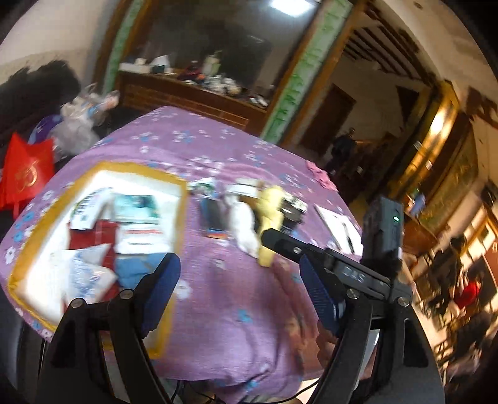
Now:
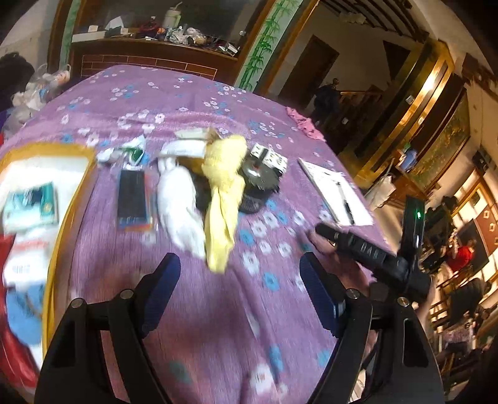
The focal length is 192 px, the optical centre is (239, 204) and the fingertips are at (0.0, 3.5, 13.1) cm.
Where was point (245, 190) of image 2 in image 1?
[283, 221]
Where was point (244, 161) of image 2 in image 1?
[282, 203]
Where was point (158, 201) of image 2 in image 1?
[230, 221]
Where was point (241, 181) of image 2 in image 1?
[282, 215]
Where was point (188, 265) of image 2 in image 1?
[248, 261]
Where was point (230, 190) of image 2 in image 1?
[274, 220]
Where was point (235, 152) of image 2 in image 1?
[277, 197]
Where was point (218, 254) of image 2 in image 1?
[266, 256]
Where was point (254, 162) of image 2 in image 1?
[287, 204]
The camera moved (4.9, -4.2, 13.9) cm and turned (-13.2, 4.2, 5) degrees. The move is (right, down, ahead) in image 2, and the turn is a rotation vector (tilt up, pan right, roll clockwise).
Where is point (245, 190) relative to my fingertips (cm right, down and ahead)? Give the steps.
Match in image 1: (283, 221)
Lens distortion: small
Corrected for the turn = (283, 221) rotated by (13.2, -4.2, -5) degrees = (268, 173)
Parallax in x = 268 - 245 = 23 px
Pixels from centre = 268 - 239 = 29 px
Depth = (focal length * move right - pixels from centre * move ahead) / parallax = (192 * 4.9 - 29 * 13.9) / 23 = (940.8 - 403.1) / 23 = 537.7 / 23 = 23.4 cm
Right of the camera = (x - centre x) * depth / focal length = (245 - 239) * 23.4 / 192 = 0.7 cm
Down from the camera = (y - centre y) * depth / focal length = (190 - 204) * 23.4 / 192 = -1.7 cm
From the fingertips = (right, down, depth) - fingertips = (0.7, -1.7, 23.4) - (0.0, 3.5, 13.1) = (0.7, -5.2, 10.3) cm
Would the fingertips close on that exact spot? no
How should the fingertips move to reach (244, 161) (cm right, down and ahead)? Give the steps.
Match in image 1: (282, 203)
Lens distortion: too large to triangulate
Estimated depth ≈ 24.8 cm
Right of the camera ≈ 0.6 cm
Down from the camera ≈ -5.7 cm
From the fingertips = (right, down, depth) - fingertips = (0.6, -5.7, 24.8) - (0.0, 3.5, 13.1) = (0.6, -9.2, 11.7) cm
Would the fingertips close on that exact spot? no
